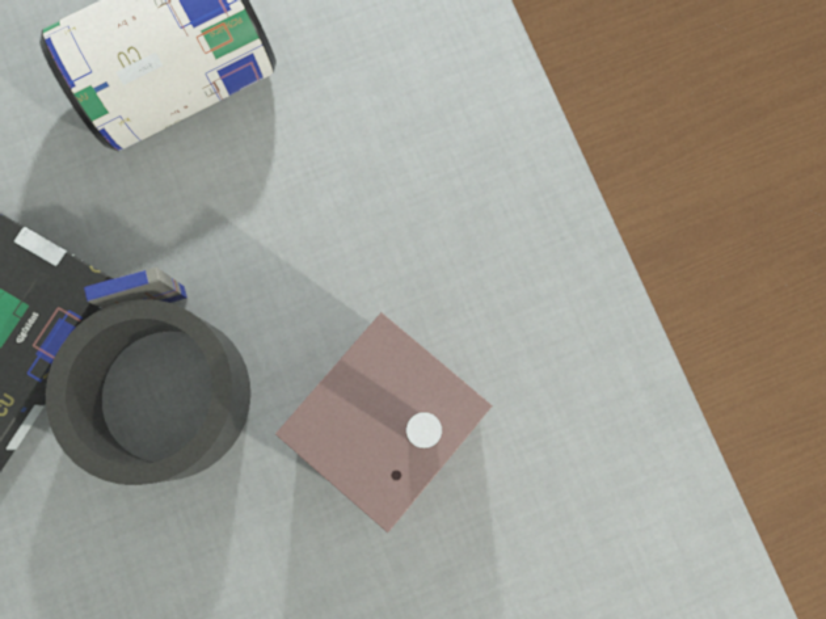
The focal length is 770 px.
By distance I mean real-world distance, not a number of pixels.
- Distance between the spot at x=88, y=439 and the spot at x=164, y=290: 88 mm
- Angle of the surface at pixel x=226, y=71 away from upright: 19 deg
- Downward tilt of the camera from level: 80 deg
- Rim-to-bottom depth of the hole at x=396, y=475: 4 mm
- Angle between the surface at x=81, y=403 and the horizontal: 90 deg
